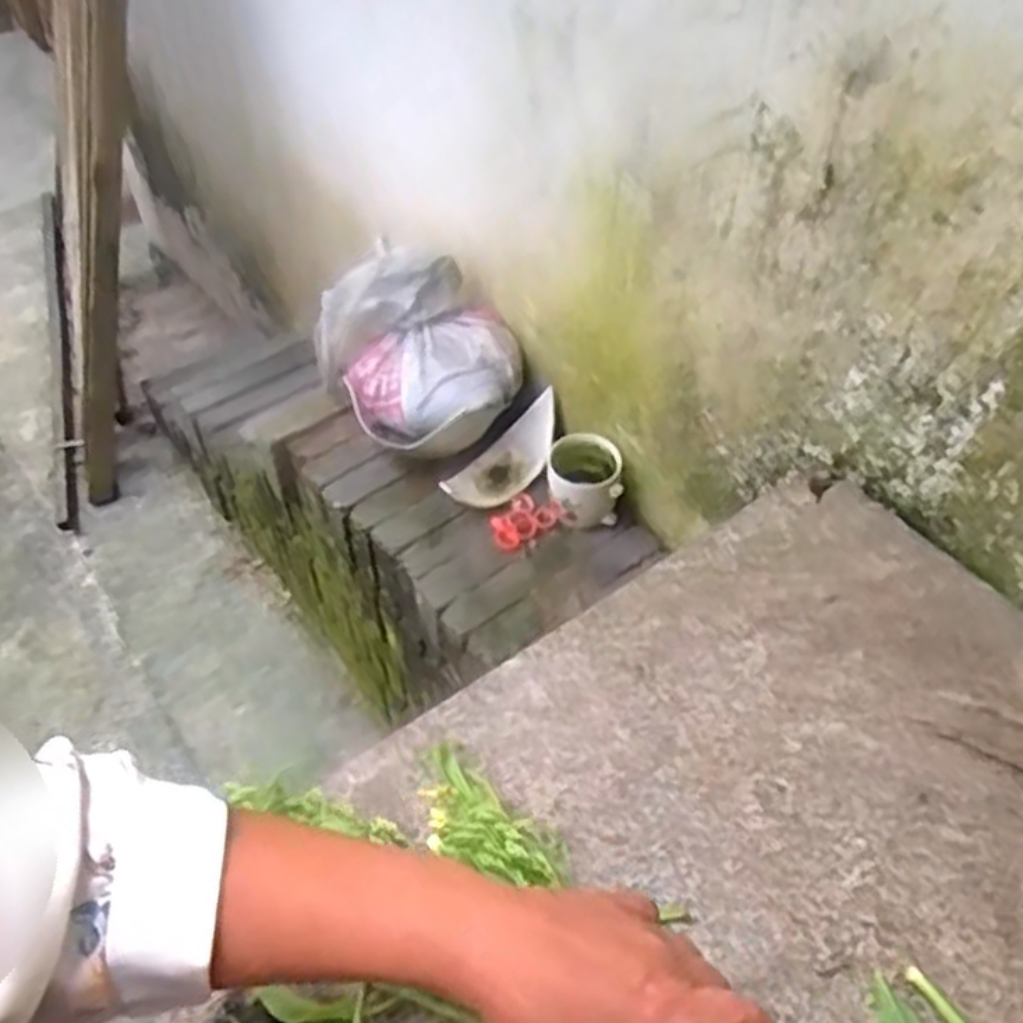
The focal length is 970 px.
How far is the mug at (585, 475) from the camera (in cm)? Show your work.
Endpoints: (585, 432), (585, 529)
Physical size ≈ 10.6 cm
Apparent size = 529 - 432 = 97 px
Depth = focal length × physical size / apparent size = 970 × 10.6 / 97 = 106.0 cm
